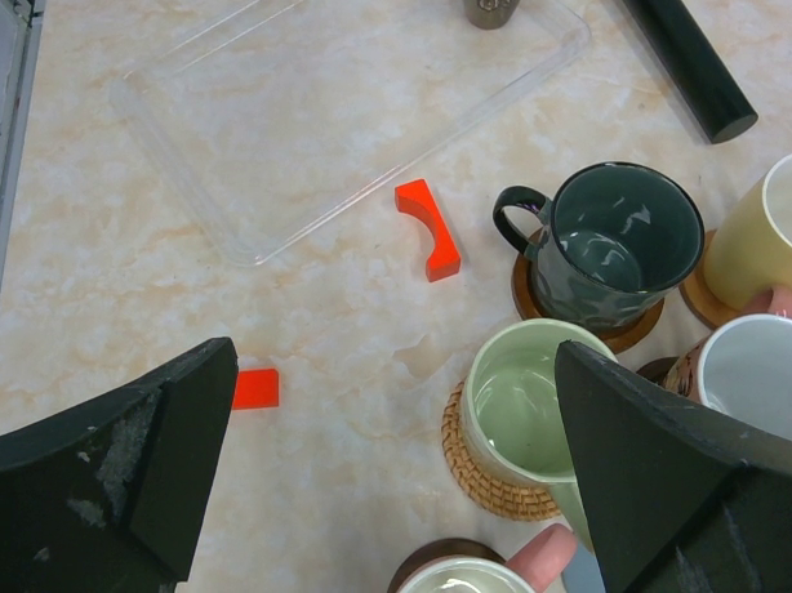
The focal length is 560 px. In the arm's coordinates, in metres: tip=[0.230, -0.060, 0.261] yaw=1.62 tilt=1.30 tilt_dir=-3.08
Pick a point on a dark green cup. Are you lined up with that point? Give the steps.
Dark green cup: pixel (615, 252)
Where the gripper would land, going straight down: (408, 465)
Gap right in the image ≈ 0.155 m
Gap up in the image ≈ 0.148 m
Image right, in the arm's axes = (cos(yaw), sin(yaw)) = (cos(1.62), sin(1.62)) = (-0.049, 0.999)
Image up, in the arm's axes = (-sin(yaw), cos(yaw)) = (-0.999, -0.049)
Move = gap right × image right + gap up × image up = 0.155 × (-0.049, 0.999) + 0.148 × (-0.999, -0.049) = (-0.155, 0.148) m
Target = tip + move = (0.230, -0.060) + (-0.155, 0.148) = (0.075, 0.088) m
Length of the move = √((-0.155)² + 0.148²) = 0.214 m
Lined up (within 0.02 m)? 0.214 ≥ 0.02, so no
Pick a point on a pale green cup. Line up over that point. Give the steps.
Pale green cup: pixel (512, 426)
Where the gripper would land, going straight down: (408, 465)
Gap right in the image ≈ 0.070 m
Gap up in the image ≈ 0.024 m
Image right, in the arm's axes = (cos(yaw), sin(yaw)) = (cos(1.62), sin(1.62)) = (-0.049, 0.999)
Image up, in the arm's axes = (-sin(yaw), cos(yaw)) = (-0.999, -0.049)
Move = gap right × image right + gap up × image up = 0.070 × (-0.049, 0.999) + 0.024 × (-0.999, -0.049) = (-0.027, 0.069) m
Target = tip + move = (0.230, -0.060) + (-0.027, 0.069) = (0.203, 0.009) m
Length of the move = √((-0.027)² + 0.069²) = 0.074 m
Lined up already (within 0.02 m)? 0.074 ≥ 0.02, so no
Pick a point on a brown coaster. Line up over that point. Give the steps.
Brown coaster: pixel (512, 502)
Where the gripper would land, going straight down: (408, 465)
Gap right in the image ≈ 0.067 m
Gap up in the image ≈ -0.023 m
Image right, in the arm's axes = (cos(yaw), sin(yaw)) = (cos(1.62), sin(1.62)) = (-0.049, 0.999)
Image up, in the arm's axes = (-sin(yaw), cos(yaw)) = (-0.999, -0.049)
Move = gap right × image right + gap up × image up = 0.067 × (-0.049, 0.999) + (-0.023) × (-0.999, -0.049) = (0.020, 0.068) m
Target = tip + move = (0.230, -0.060) + (0.020, 0.068) = (0.250, 0.008) m
Length of the move = √(0.020² + 0.068²) = 0.071 m
Lined up already (within 0.02 m)? 0.071 ≥ 0.02, so no
